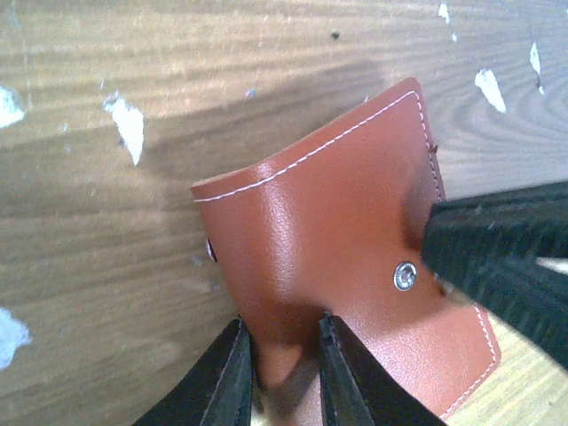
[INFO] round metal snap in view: yes
